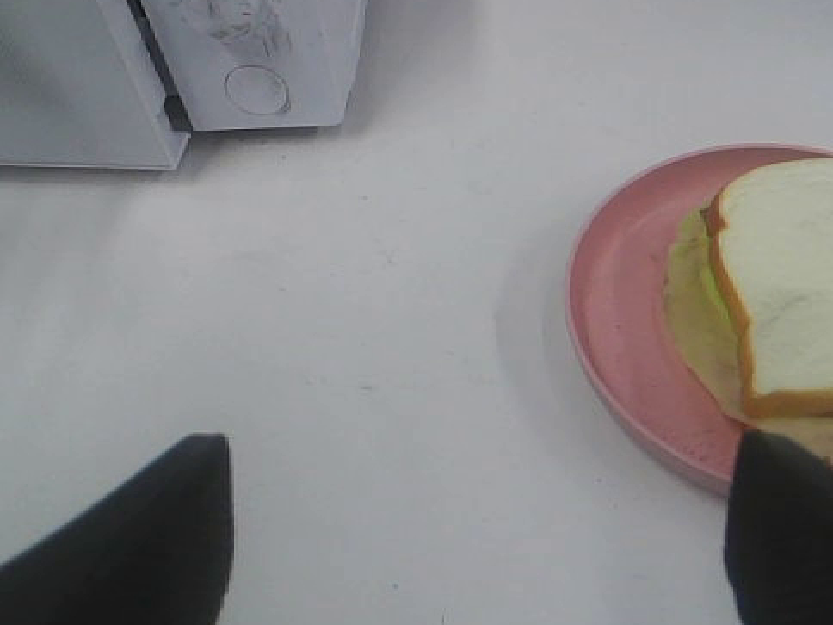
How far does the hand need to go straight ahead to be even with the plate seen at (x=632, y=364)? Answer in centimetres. 26.6cm ahead.
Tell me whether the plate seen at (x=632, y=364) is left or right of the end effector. Right!
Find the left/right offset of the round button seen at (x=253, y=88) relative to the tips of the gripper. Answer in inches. Best guess: 4.8in to the left.
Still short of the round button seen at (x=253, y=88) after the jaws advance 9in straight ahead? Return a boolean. True
